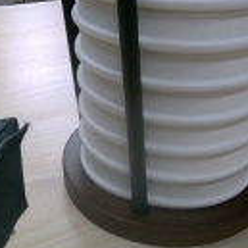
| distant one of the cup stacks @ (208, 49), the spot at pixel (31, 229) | spot at pixel (31, 229) |
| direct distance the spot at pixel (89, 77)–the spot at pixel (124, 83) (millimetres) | 27 |
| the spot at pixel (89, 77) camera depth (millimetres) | 172 |
